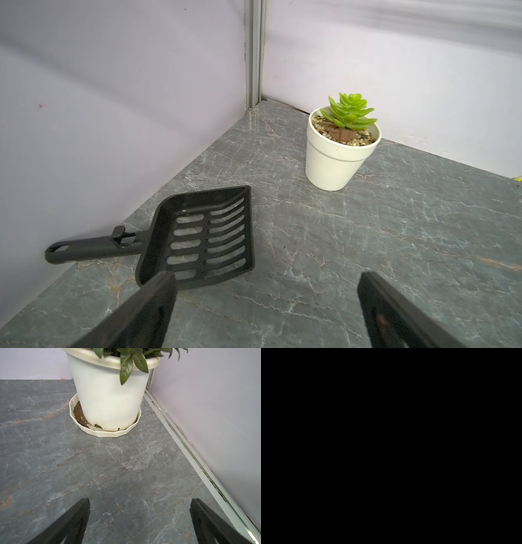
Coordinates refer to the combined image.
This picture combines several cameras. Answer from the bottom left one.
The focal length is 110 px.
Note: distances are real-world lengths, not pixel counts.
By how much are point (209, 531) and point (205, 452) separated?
0.240 m

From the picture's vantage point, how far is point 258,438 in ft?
0.571

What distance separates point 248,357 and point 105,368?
243 millimetres

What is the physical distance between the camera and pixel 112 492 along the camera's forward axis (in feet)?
0.605

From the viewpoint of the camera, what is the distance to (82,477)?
0.628ft

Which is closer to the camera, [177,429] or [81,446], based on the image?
[81,446]

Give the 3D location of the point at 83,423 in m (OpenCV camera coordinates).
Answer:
(-0.100, -0.045, 0.247)

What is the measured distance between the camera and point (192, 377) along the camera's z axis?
267mm

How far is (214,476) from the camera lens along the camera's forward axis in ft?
0.753

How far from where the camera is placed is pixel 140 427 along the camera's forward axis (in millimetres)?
277

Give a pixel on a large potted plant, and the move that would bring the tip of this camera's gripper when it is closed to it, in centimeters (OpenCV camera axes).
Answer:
(109, 399), offset (-4.1, -11.6, 7.6)

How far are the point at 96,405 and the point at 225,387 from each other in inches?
10.06

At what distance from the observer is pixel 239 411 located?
191 millimetres

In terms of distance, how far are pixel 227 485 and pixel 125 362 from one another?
0.300 m

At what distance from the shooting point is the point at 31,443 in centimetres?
21.4

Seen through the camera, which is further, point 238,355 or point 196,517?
point 238,355

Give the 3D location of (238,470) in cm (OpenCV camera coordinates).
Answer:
(22.3, 4.7, 21.0)
